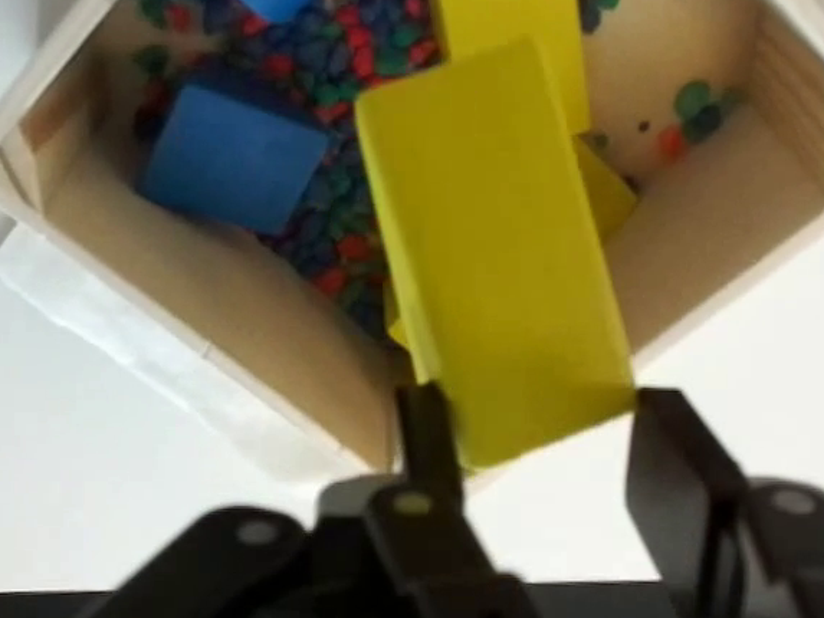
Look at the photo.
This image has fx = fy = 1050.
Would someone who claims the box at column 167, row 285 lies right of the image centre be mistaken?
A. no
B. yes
B
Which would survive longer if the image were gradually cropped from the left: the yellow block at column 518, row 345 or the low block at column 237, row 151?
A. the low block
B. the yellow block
B
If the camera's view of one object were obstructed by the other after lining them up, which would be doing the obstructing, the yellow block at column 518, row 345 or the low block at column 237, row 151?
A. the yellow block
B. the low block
A
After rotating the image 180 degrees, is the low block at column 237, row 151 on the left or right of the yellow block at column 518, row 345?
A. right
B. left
A
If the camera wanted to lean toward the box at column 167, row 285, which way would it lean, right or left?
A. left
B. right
A
